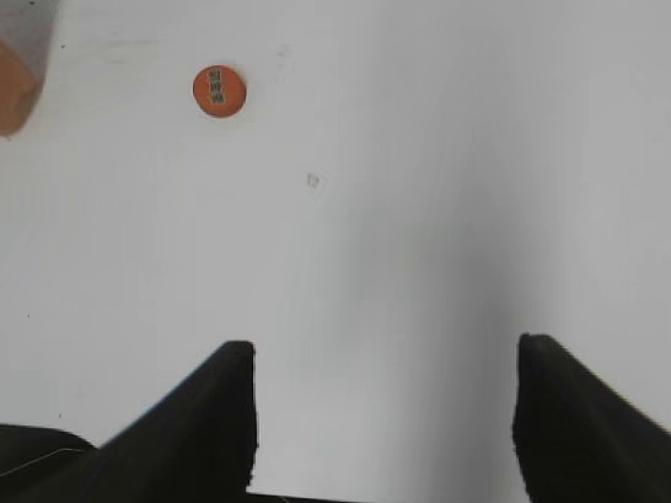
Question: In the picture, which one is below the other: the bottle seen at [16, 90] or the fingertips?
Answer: The fingertips appear below the bottle seen at [16, 90] in the picture.

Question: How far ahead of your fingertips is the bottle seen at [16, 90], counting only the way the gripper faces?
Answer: The bottle seen at [16, 90]: 248 mm.

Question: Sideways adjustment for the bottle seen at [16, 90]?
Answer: Probably 201 mm left.

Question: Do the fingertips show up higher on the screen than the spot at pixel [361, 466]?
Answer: Yes.

